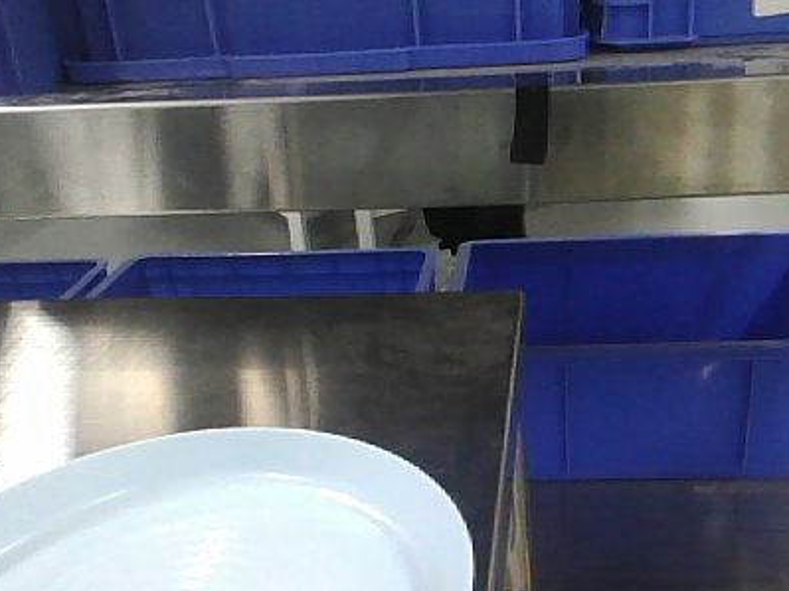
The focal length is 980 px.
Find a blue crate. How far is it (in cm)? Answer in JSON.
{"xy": [691, 354], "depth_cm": 103.9}
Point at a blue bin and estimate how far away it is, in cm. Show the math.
Pixel: (159, 22)
Edge pixels: (84, 25), (580, 25)
Apparent span = 580 - 84 = 496 px
Actual span: about 33.3 cm
Depth = focal length * actual span / apparent span = 980 * 33.3 / 496 = 65.8 cm
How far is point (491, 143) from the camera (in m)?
0.506
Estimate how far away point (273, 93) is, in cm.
53.0
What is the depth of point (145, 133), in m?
0.511
